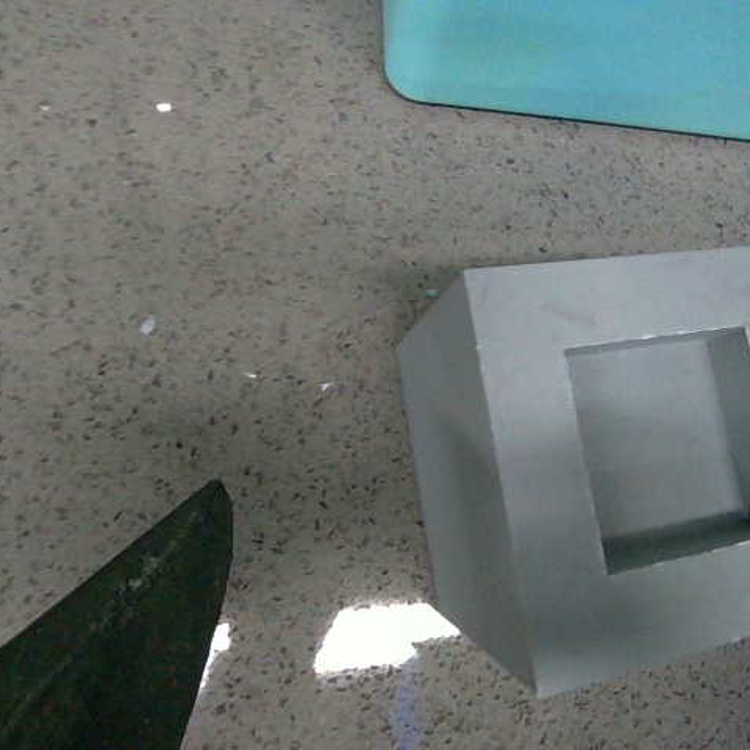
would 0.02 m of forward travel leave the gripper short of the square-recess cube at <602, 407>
Yes.

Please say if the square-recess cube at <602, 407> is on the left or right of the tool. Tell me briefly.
It's right for the square-recess cube at <602, 407>.

